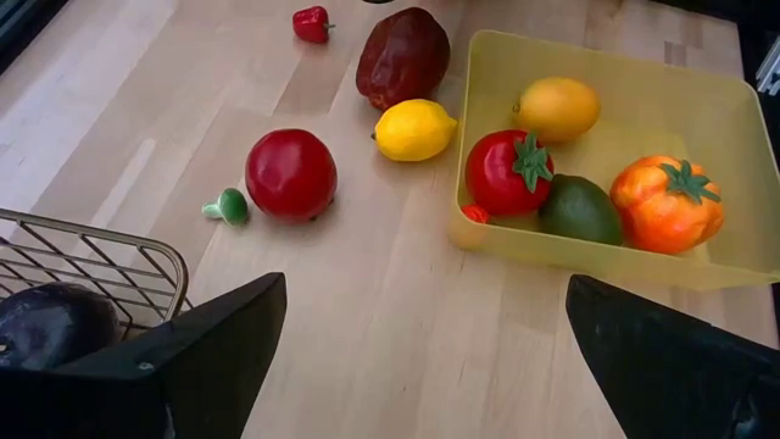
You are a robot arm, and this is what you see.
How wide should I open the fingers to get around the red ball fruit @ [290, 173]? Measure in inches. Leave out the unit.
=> 2.6
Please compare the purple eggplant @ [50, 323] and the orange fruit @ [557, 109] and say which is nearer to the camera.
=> purple eggplant
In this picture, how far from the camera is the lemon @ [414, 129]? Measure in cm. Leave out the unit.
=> 32.0
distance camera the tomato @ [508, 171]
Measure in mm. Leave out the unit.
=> 289
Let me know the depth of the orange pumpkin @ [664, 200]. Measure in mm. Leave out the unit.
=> 297
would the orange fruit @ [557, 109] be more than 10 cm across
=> no
